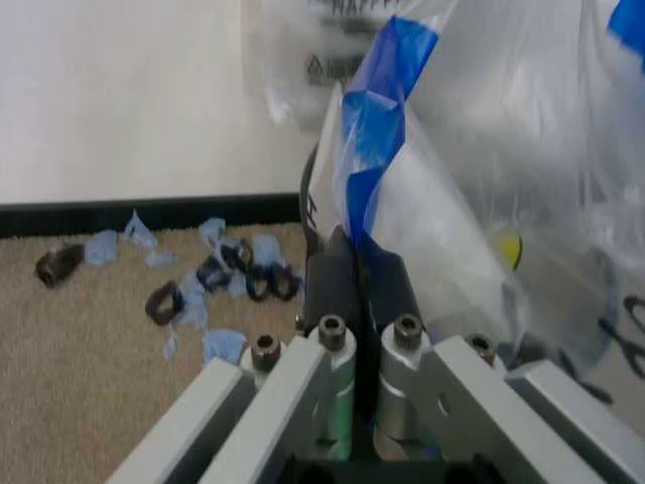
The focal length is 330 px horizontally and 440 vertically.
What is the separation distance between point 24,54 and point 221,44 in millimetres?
240

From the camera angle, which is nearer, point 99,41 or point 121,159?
point 99,41

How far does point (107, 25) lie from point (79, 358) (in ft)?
1.07

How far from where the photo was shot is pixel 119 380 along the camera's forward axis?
0.42 metres

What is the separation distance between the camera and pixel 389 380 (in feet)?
0.29

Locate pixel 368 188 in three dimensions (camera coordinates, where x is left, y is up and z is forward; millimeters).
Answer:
(-17, 15, 116)

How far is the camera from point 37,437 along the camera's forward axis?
37.4 cm

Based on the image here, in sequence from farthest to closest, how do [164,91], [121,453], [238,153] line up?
[238,153] > [164,91] > [121,453]

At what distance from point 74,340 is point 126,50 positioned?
0.993 feet

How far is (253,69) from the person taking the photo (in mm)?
396

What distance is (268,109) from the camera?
0.41m

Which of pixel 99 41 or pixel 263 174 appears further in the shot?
pixel 263 174

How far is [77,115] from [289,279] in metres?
0.35

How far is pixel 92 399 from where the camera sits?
404 millimetres

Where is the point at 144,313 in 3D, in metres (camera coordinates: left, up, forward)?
(0.262, -0.077, 0.481)

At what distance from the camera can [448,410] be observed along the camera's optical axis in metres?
0.07

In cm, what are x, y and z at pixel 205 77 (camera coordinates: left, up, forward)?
(16.5, 17.7, 46.1)

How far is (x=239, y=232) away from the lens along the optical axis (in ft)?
1.92

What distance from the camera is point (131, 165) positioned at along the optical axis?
508 mm

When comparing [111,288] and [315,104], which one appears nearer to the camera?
[315,104]

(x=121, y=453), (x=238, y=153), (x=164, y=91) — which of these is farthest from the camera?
(x=238, y=153)

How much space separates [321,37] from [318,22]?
13 millimetres

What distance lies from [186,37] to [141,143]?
14.6 cm
